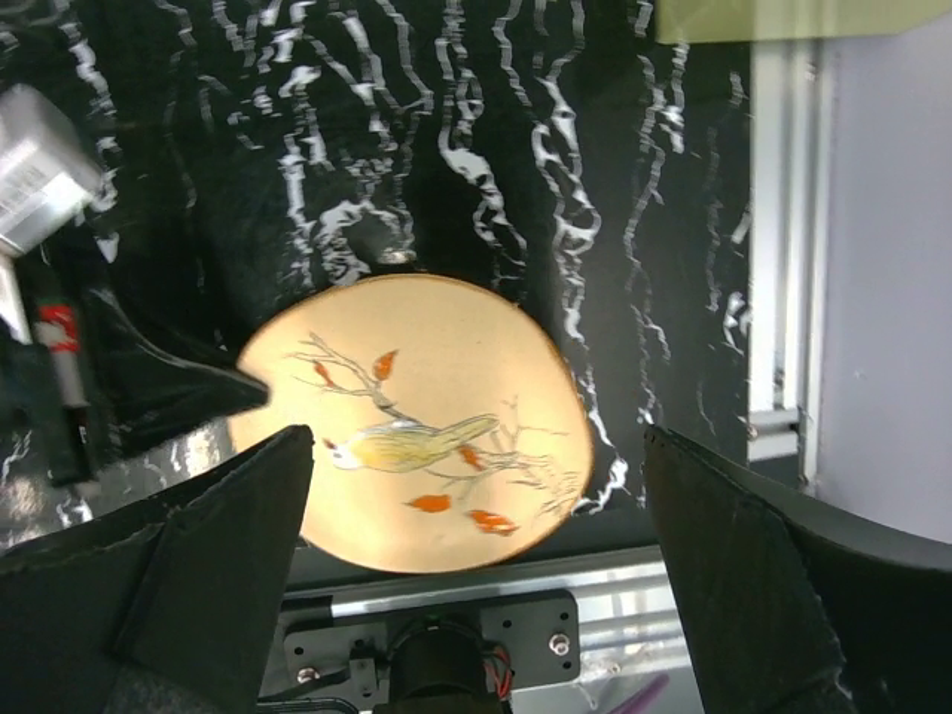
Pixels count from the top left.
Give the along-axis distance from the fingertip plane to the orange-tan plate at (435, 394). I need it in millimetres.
113 millimeters
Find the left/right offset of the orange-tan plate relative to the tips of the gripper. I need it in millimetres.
left by 24 millimeters
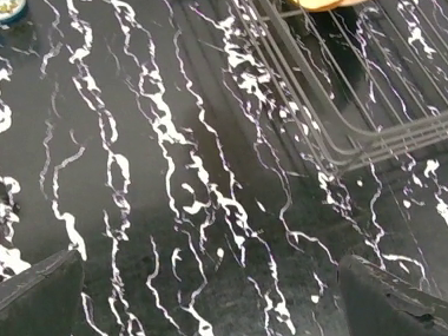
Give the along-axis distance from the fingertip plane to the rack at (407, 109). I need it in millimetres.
316 millimeters
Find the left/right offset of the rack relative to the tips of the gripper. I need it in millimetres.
right by 203 millimeters
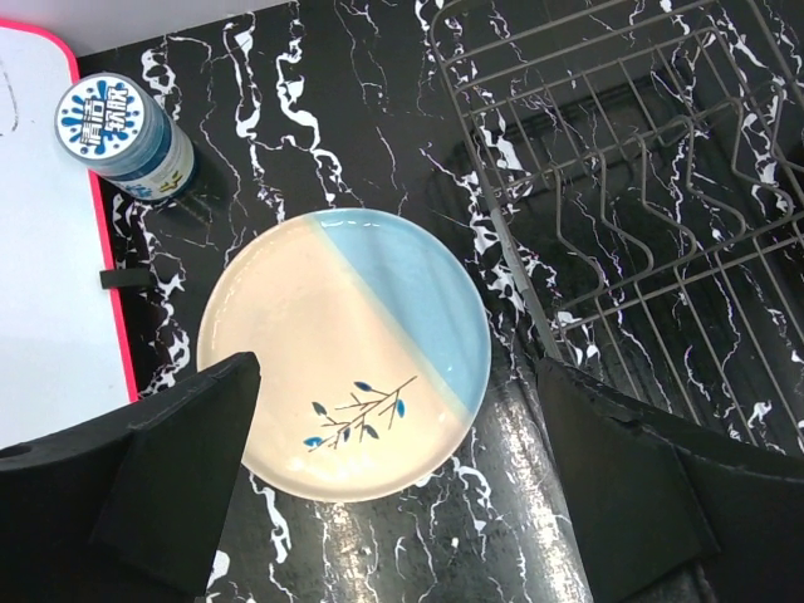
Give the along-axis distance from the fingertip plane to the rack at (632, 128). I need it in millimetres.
270 millimeters
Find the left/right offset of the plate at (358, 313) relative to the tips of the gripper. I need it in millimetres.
left by 32 millimeters
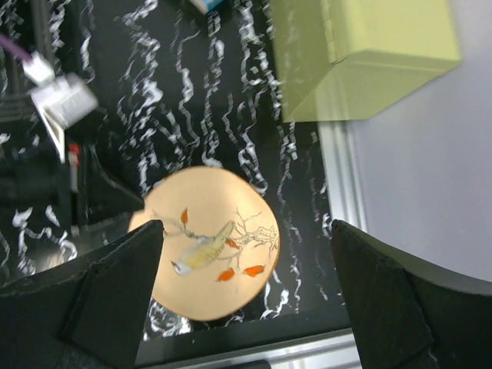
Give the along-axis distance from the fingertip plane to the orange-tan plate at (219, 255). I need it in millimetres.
118 millimeters
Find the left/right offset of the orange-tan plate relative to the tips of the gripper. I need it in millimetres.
left by 39 millimeters
